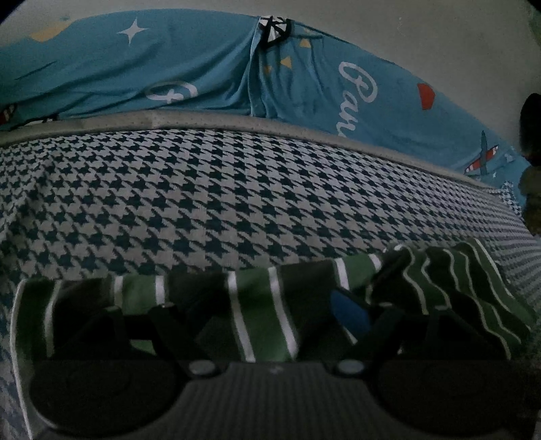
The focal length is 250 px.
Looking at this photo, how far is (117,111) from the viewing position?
10.72 inches

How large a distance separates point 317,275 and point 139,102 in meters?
0.32

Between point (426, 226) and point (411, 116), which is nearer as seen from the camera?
point (426, 226)

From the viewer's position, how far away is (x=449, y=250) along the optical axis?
8.68 inches

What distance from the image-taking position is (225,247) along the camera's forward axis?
0.620 ft

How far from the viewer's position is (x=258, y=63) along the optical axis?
11.46 inches

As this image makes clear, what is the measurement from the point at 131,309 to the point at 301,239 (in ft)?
0.47

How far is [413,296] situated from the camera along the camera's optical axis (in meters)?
0.18

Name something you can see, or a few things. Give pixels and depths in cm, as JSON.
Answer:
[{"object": "striped shirt", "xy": [260, 304], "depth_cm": 15.4}, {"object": "blue quilt", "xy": [189, 67], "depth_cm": 27.4}, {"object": "bunched sleeve", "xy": [453, 281], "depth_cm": 20.6}, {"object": "houndstooth bedcover", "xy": [236, 189], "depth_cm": 23.4}]

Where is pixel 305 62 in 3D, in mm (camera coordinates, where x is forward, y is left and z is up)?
(310, -42, 253)

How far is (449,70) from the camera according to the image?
412 mm

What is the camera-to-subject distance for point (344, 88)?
0.34 m

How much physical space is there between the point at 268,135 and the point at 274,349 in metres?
0.28

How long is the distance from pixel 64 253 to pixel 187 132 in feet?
0.70

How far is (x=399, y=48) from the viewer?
37.2 cm

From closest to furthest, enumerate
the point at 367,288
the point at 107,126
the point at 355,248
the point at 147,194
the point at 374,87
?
the point at 367,288, the point at 147,194, the point at 355,248, the point at 107,126, the point at 374,87

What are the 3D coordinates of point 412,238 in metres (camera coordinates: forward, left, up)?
(0.261, -0.155, -0.005)

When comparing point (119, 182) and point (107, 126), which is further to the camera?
point (107, 126)
